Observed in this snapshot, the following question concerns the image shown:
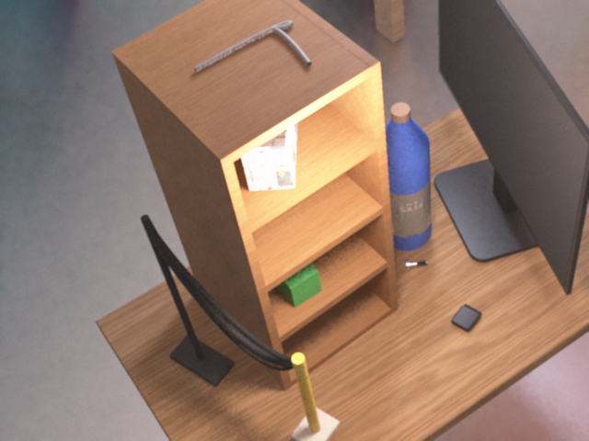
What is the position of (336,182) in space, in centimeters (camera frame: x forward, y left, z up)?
(140.2, -6.3, 5.8)

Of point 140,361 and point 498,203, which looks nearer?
point 140,361

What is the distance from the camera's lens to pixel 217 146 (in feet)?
3.600

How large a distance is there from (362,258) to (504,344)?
0.279 metres

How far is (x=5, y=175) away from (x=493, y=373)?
1.888m

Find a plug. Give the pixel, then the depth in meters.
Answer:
(466, 318), 1.545 meters

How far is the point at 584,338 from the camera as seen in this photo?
2.275 m

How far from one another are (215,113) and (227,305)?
47.3 centimetres

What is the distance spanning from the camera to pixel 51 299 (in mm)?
2558

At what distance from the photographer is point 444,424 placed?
4.748ft

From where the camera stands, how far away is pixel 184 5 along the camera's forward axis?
329.9cm

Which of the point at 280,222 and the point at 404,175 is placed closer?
the point at 280,222

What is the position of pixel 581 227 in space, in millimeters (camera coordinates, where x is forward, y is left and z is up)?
(1314, -404, -10)

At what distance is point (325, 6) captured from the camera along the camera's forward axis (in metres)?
3.196

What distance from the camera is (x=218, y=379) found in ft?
5.024

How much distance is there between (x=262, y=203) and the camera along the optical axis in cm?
121.4

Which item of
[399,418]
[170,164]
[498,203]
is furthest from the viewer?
[498,203]

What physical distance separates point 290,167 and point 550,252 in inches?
19.65
